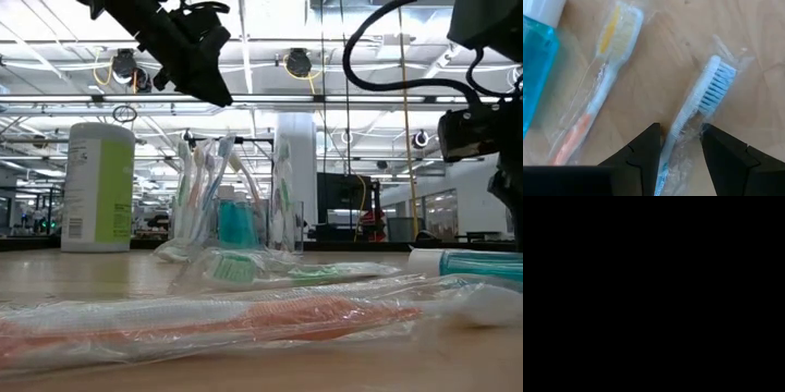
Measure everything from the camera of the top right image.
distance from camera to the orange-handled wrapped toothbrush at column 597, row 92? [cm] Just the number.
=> 10.8
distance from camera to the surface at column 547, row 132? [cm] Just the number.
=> 11.4
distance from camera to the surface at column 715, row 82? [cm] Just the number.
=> 9.6
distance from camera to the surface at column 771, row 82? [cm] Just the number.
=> 10.2
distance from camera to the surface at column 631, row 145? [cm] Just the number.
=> 7.4
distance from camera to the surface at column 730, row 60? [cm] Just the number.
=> 10.2
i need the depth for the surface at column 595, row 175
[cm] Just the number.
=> 3.5
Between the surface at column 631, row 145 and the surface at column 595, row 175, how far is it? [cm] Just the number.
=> 3.9
